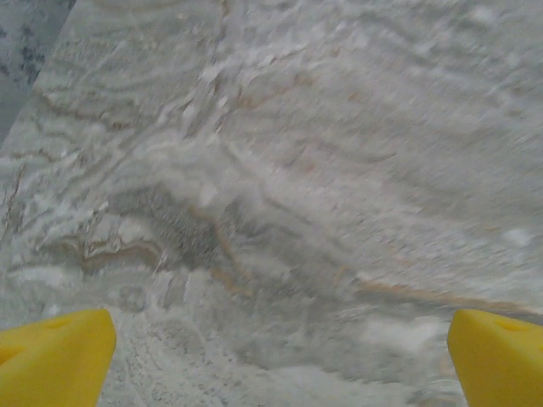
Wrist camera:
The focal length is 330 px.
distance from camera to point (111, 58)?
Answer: 28.7 centimeters
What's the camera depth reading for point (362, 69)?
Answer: 23.8 centimeters
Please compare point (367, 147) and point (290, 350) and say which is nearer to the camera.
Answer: Point (290, 350)
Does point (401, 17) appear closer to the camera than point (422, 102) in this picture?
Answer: No
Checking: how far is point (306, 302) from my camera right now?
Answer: 17.8 centimeters
